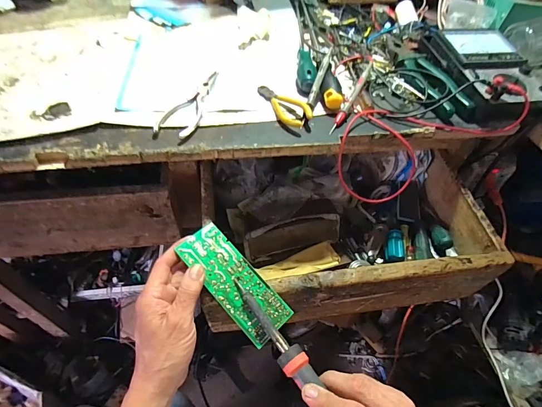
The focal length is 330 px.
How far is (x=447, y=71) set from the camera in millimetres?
492

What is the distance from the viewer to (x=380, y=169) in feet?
2.036

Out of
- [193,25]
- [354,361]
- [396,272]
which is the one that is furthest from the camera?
[354,361]

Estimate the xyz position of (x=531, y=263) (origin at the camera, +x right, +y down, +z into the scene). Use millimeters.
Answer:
(558, 127, 711)

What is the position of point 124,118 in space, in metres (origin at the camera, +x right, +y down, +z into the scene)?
(-0.186, -0.108, 0.420)

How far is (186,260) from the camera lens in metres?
0.368

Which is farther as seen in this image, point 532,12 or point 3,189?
point 532,12

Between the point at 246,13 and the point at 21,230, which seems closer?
the point at 21,230

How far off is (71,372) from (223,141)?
2.956 ft

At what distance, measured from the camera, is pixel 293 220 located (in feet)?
1.625

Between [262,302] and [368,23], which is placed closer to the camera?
[262,302]

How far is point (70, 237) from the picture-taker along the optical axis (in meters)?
0.499

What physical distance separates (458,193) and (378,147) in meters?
0.138

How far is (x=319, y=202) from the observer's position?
0.553m

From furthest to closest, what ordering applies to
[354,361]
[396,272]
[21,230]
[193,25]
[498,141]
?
[354,361] > [193,25] > [498,141] > [21,230] > [396,272]

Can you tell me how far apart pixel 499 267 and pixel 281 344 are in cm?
30.5

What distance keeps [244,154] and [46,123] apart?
24.7 centimetres

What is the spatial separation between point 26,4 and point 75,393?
890 millimetres

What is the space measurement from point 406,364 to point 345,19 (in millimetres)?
879

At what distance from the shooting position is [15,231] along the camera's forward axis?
0.467 meters

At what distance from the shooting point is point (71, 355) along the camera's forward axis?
3.089 ft

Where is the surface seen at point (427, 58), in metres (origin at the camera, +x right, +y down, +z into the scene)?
(0.243, -0.225, 0.516)

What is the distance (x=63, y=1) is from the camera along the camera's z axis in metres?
0.600
